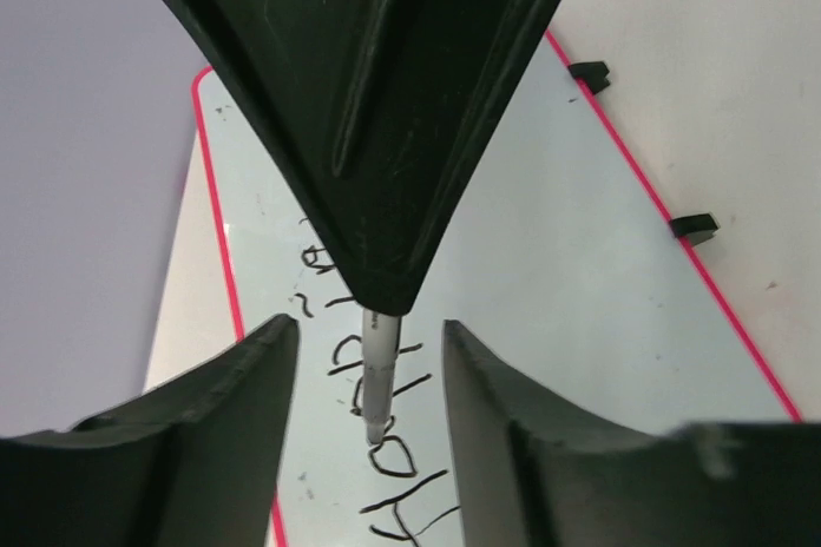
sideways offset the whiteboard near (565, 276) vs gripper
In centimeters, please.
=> Right 12.1cm.
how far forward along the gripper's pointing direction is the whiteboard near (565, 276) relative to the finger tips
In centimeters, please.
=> Approximately 12.6cm.
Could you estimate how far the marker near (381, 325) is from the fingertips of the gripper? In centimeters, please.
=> Approximately 2.4cm.
